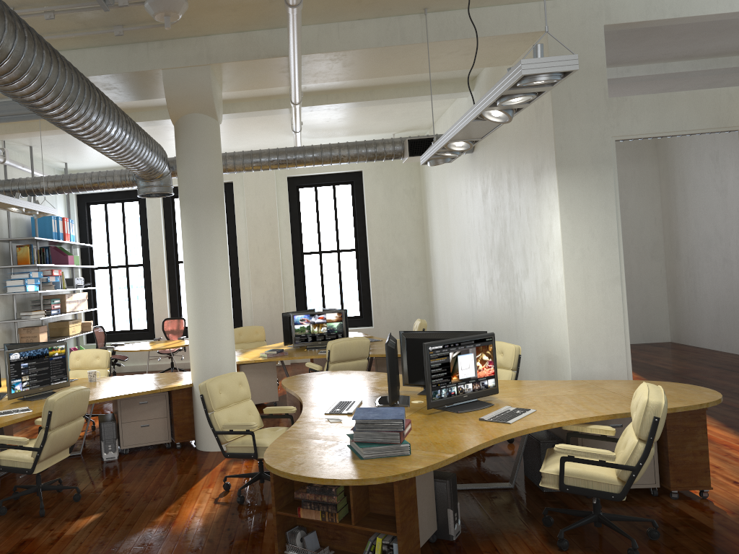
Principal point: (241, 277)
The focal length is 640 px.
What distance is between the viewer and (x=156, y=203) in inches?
543

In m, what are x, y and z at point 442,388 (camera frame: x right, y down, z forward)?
(1.55, 0.86, 4.93)

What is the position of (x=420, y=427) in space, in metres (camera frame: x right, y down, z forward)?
(1.26, 1.06, 4.53)

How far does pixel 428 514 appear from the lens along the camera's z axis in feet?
14.0

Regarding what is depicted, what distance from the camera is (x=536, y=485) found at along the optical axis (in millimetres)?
5289

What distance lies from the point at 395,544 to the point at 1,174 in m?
9.48

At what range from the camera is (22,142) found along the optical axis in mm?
10929

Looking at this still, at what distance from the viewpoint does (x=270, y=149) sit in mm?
9515

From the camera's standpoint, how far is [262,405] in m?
9.36

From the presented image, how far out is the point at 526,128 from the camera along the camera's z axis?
7.13 metres

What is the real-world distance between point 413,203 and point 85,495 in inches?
380

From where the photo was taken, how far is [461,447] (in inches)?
156

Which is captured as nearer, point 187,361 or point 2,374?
point 2,374

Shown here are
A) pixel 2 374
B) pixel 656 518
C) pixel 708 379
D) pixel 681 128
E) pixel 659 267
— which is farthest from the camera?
pixel 659 267

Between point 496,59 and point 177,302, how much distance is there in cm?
854

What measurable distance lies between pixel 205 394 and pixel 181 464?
1453 millimetres

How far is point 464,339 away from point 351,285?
53.8ft

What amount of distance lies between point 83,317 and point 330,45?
9246mm

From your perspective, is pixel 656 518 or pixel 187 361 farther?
pixel 187 361

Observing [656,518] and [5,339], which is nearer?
[656,518]

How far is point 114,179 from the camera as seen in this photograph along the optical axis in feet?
33.9

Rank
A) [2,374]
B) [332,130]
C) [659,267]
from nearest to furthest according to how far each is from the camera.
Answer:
1. [2,374]
2. [332,130]
3. [659,267]

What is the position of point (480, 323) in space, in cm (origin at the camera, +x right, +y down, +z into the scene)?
(355, 69, 953)
